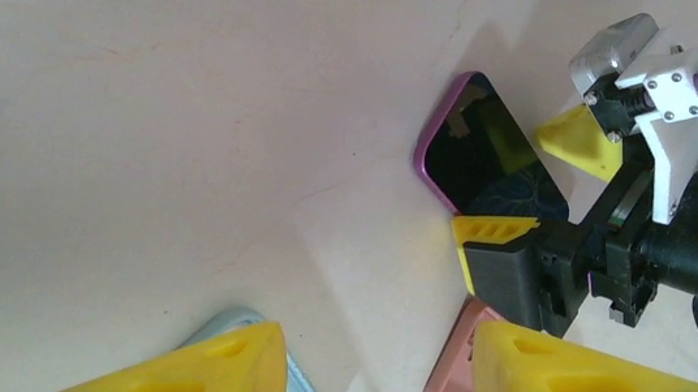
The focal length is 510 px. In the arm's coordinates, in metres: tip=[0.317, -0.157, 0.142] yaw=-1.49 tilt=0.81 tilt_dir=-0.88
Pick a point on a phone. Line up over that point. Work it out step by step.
Phone: at (475, 158)
Spot straight below the gripper: (156, 248)
Error right in the image ≈ 0.170 m
Error up in the image ≈ 0.029 m
Image right, in the arm's axes = (cos(yaw), sin(yaw)) = (cos(-1.49), sin(-1.49)) = (0.081, -0.997)
Image up, in the arm's axes = (-sin(yaw), cos(yaw)) = (0.997, 0.081)
Move = error right * image right + error up * image up = 0.170 * (0.081, -0.997) + 0.029 * (0.997, 0.081) = (0.043, -0.167) m
Goal = tip + move = (0.317, -0.157) + (0.043, -0.167) = (0.360, -0.324) m
Distance to move = sqrt(0.043^2 + (-0.167)^2) = 0.172 m
Lined up to begin with (within 0.02 m)? 0.172 >= 0.02, so no
